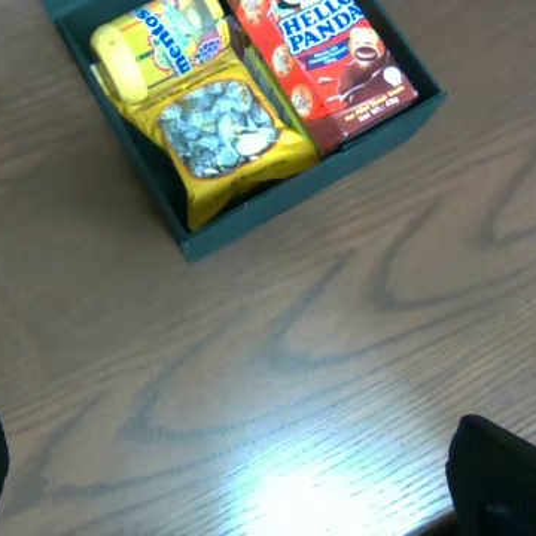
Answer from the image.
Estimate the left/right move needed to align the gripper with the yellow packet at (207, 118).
1.1 cm to the left
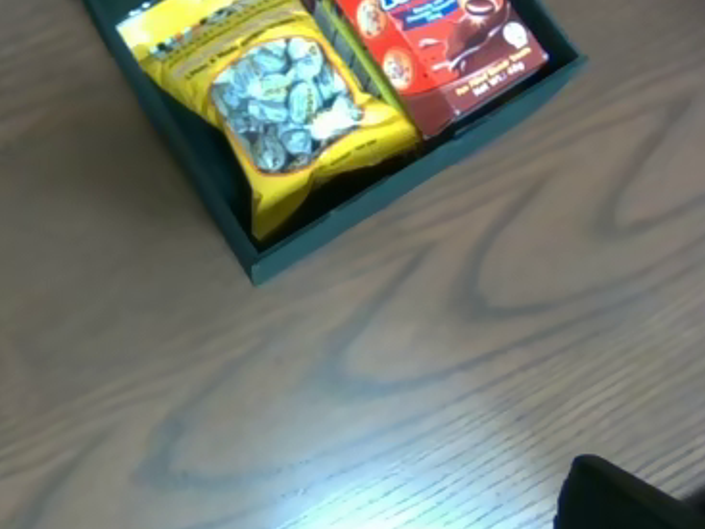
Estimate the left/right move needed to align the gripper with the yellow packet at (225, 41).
2.4 cm to the left
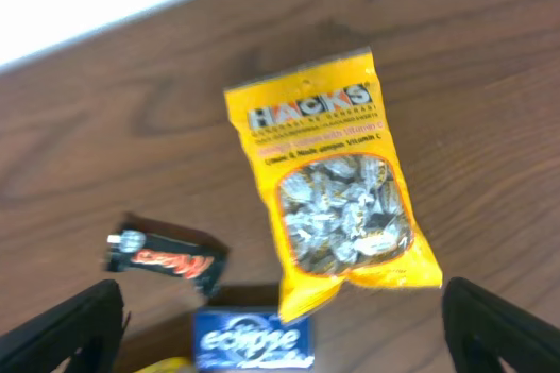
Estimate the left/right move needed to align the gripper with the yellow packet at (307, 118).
2.0 cm to the right
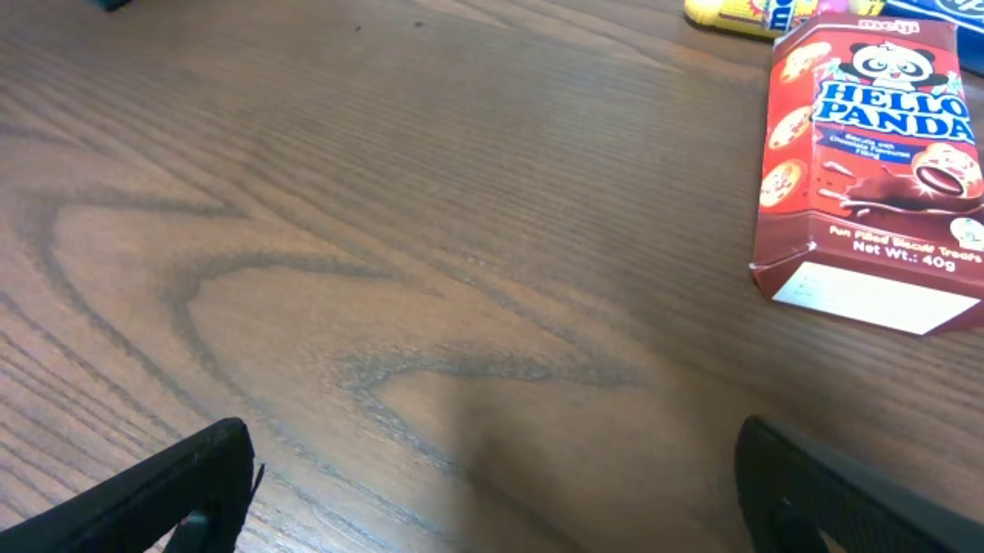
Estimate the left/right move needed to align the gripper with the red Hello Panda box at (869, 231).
13.2 cm to the right
